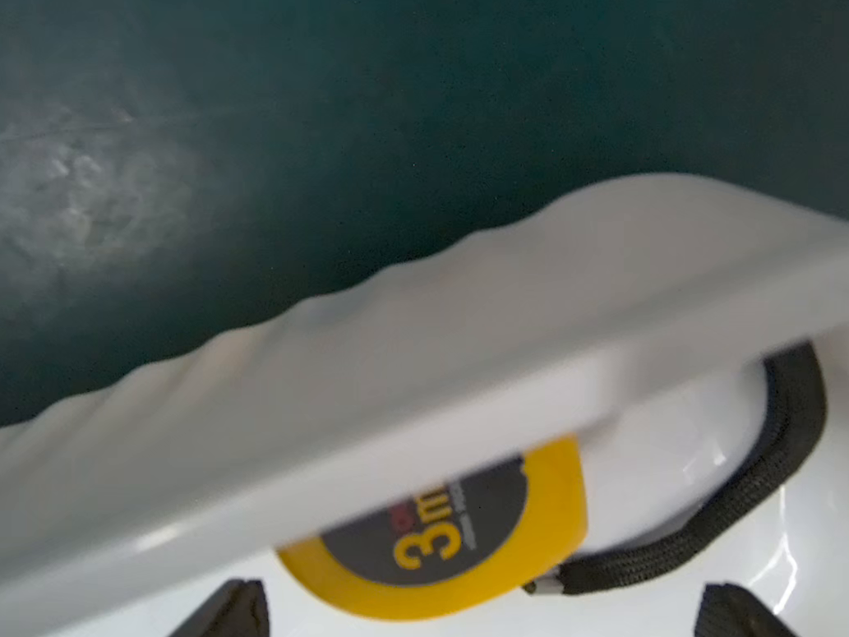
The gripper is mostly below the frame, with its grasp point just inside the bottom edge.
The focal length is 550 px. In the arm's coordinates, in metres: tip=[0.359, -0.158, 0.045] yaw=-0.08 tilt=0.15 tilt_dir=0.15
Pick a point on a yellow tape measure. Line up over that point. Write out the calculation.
Yellow tape measure: pixel (436, 553)
Going straight down, the gripper lands at: (479, 581)
Gap right in the picture ≈ -0.008 m
Gap up in the picture ≈ 0.008 m
Picture right, in the arm's axes = (cos(yaw), sin(yaw)) = (cos(-0.08), sin(-0.08)) = (0.997, -0.080)
Picture up, in the arm's axes = (-sin(yaw), cos(yaw)) = (0.080, 0.997)
Move = gap right × picture right + gap up × picture up = -0.008 × (0.997, -0.080) + 0.008 × (0.080, 0.997) = (-0.007, 0.009) m
Target = tip + move = (0.359, -0.158) + (-0.007, 0.009) = (0.352, -0.149) m
Length of the move = √((-0.007)² + 0.009²) = 0.011 m
Already lined up (within 0.02 m)? 0.011 < 0.02, so yes
